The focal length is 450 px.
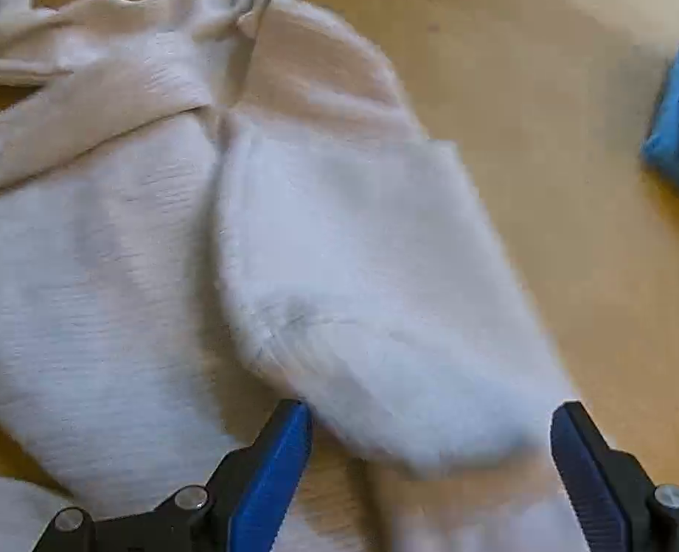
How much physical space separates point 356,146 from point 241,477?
172mm

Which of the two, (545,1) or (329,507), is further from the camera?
(545,1)

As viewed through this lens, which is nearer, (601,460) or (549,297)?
(601,460)

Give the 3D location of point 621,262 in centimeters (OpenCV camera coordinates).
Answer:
(15.5, -0.8, 21.7)

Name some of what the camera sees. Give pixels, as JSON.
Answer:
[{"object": "sweater", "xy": [353, 277]}]

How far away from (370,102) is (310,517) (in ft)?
0.640

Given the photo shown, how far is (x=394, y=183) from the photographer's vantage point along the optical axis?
0.687ft

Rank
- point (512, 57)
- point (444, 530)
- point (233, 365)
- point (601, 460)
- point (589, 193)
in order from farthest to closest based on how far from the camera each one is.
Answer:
point (512, 57) > point (589, 193) > point (233, 365) > point (444, 530) > point (601, 460)

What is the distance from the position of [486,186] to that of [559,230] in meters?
0.047

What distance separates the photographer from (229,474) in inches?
3.48

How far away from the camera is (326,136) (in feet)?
0.727

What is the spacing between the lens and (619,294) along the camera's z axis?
207 millimetres

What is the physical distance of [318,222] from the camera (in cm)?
19.2

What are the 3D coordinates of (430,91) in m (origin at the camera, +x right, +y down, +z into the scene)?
(0.056, -0.122, 0.278)

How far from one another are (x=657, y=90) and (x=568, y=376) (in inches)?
11.96

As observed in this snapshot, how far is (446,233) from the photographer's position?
7.65 inches

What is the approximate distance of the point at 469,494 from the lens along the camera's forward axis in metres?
0.134

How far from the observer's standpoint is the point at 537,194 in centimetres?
23.8
